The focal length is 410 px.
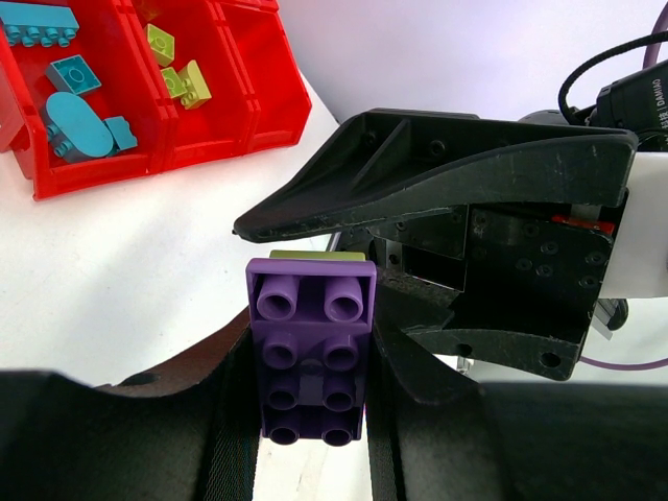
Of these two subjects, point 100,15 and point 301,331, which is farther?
point 100,15

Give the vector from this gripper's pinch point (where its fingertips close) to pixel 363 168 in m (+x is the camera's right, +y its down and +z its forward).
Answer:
(0.017, -0.047, -0.005)

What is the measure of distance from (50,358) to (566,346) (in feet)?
1.257

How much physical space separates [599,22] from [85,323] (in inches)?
29.53

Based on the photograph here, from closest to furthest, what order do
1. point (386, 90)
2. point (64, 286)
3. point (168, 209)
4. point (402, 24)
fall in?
point (64, 286)
point (168, 209)
point (402, 24)
point (386, 90)

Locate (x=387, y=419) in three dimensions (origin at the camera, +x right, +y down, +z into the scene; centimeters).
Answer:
(1.1, 3.2, 7.9)

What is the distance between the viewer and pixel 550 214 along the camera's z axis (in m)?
0.145

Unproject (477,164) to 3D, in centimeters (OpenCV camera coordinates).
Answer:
(4.4, -2.7, 12.4)

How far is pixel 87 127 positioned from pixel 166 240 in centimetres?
13.4

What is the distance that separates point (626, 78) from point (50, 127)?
41.5 centimetres

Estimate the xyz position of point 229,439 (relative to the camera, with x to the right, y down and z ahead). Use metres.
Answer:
(-0.020, 0.037, 0.080)

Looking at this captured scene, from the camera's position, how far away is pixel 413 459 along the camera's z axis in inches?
2.31

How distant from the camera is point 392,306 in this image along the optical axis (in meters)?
0.165

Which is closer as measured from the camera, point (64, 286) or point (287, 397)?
point (287, 397)

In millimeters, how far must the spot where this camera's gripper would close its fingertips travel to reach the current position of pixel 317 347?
46

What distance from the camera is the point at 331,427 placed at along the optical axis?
0.115m

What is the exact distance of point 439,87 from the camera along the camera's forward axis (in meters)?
0.710

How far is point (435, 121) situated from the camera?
0.483ft

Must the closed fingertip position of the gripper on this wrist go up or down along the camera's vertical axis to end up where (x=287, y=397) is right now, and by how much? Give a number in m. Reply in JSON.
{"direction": "down", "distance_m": 0.022}

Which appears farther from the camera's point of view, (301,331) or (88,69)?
(88,69)

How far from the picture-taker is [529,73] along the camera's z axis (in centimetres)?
65.4

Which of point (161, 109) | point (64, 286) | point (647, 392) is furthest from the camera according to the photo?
point (161, 109)

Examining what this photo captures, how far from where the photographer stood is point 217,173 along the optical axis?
521 millimetres

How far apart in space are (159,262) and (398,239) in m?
0.331

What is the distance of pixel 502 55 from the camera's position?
0.643m

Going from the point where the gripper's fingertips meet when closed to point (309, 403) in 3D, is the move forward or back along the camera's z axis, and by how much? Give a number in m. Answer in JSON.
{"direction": "back", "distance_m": 0.037}

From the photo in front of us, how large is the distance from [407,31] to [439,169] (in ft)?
2.041
